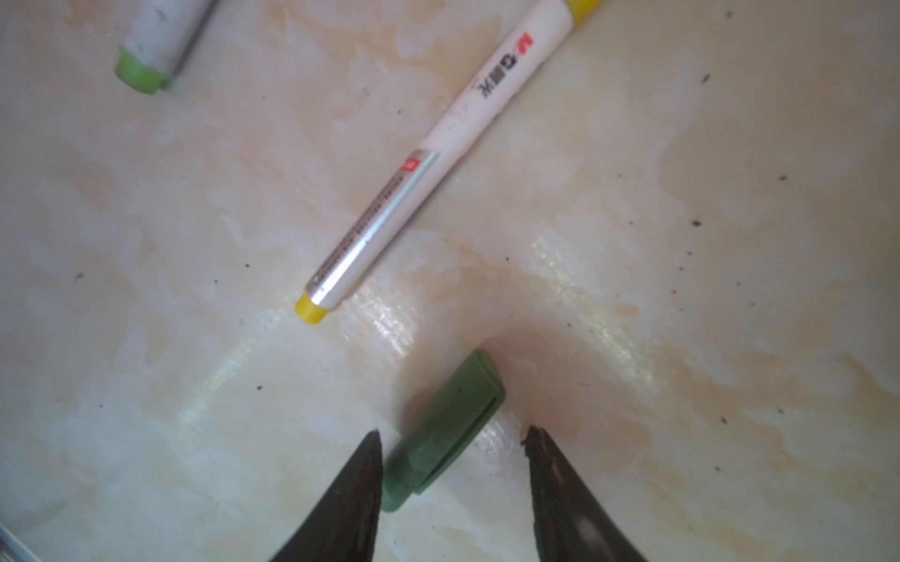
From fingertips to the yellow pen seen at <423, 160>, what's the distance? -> About 0.077m.
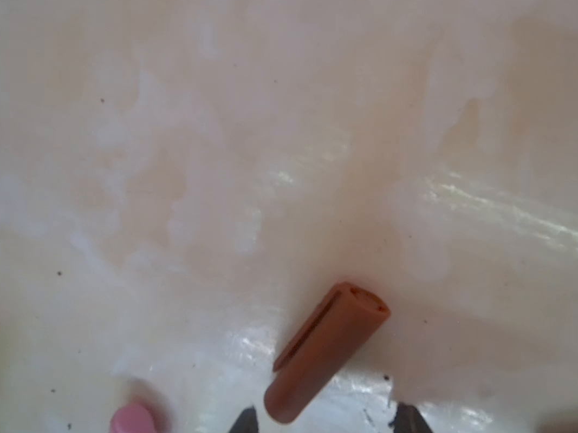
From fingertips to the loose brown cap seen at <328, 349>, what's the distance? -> About 0.020m.
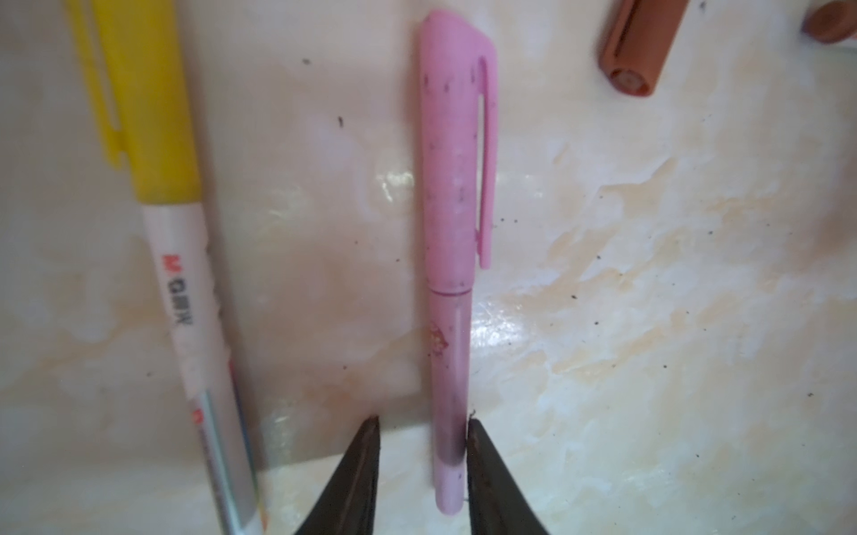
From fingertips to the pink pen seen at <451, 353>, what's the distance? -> About 0.030m.
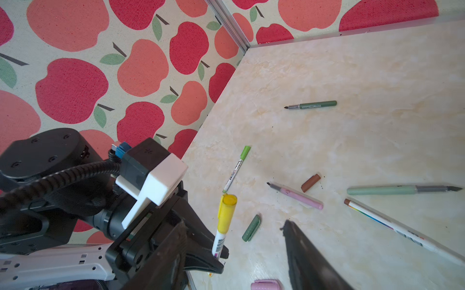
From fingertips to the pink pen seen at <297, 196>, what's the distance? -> About 0.268m.
